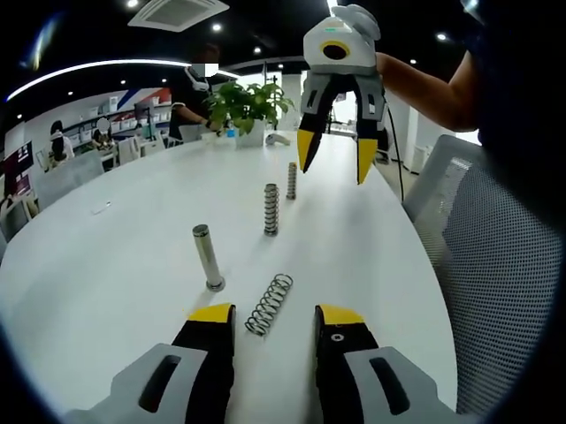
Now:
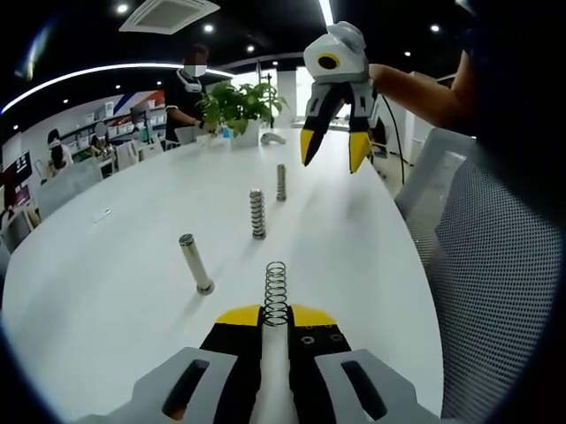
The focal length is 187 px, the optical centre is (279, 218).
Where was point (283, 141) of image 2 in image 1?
[288, 143]
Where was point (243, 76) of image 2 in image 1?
[249, 77]
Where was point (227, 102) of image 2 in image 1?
[234, 101]
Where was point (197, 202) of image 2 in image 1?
[203, 198]
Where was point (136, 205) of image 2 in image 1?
[139, 198]
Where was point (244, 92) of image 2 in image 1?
[252, 92]
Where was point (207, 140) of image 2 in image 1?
[212, 138]
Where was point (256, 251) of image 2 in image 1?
[268, 248]
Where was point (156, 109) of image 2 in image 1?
[159, 107]
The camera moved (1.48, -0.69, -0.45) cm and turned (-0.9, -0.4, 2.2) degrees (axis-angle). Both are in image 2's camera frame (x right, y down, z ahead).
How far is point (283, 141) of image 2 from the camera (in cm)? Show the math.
In image 1: (288, 143)
Lens distortion: small
With the camera's turn undone = (288, 143) rotated by (0.9, 0.4, -2.2) degrees = (286, 139)
Disparity in x = 286 − 283 = 3 px, too small to triangulate
Depth by eye ≈ 83.7 cm
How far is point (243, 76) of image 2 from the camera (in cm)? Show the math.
In image 1: (249, 77)
Lens distortion: too large to triangulate
Depth by eye ≈ 432.0 cm
